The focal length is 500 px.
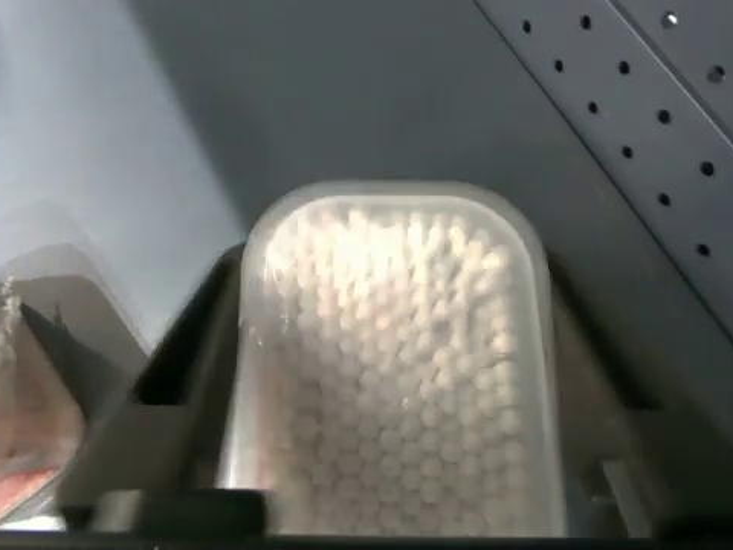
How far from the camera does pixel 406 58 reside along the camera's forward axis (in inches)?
10.13

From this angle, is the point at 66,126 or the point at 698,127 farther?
the point at 66,126

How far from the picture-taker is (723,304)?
206mm

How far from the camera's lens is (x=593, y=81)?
21.2cm

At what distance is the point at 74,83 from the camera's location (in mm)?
236

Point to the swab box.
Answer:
(393, 382)

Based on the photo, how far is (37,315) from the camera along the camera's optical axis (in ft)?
0.645

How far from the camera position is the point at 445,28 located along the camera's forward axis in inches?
10.47

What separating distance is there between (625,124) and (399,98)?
3.96 inches

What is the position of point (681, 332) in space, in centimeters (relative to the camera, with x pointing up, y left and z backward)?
(-2.3, -12.8, -21.2)

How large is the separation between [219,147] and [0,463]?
153mm

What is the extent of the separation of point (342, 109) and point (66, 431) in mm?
178

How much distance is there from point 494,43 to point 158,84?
16.6cm

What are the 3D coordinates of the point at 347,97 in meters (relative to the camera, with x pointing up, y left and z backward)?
(0.087, 0.010, -0.247)

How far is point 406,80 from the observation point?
0.253 m

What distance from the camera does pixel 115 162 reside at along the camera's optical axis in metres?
0.224

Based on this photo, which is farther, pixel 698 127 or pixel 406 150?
pixel 406 150
